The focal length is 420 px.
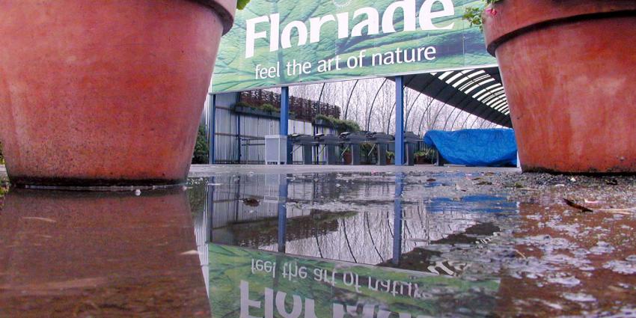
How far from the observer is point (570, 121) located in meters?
2.26

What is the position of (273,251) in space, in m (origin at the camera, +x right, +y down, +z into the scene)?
(-0.08, 0.17, 0.77)

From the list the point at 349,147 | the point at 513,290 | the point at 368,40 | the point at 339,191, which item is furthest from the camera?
the point at 349,147

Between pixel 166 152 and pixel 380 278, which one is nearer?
pixel 380 278

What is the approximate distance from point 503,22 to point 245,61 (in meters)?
11.7

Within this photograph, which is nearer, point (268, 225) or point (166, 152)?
point (268, 225)

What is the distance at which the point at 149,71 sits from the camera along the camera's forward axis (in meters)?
1.64

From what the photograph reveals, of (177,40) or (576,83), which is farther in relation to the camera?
(576,83)

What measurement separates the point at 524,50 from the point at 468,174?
7.03 feet

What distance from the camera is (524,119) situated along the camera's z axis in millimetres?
2490

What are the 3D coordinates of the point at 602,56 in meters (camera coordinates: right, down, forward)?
(1.48, -0.53, 2.17)

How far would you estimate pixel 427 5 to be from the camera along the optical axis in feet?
34.2

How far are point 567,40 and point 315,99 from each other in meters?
18.3

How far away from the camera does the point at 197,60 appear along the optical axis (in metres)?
1.80

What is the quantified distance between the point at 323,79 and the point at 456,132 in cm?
404

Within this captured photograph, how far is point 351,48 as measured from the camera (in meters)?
11.5

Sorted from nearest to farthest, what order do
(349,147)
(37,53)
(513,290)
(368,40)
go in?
(513,290) → (37,53) → (368,40) → (349,147)

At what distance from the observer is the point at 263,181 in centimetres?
312

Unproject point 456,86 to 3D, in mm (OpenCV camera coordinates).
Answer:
(5209, -2739, 15719)

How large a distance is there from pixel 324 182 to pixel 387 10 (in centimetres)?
921

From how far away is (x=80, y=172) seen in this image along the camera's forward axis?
1.61 m

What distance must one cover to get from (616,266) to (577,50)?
198 centimetres

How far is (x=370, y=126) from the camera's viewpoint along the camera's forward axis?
2012 cm
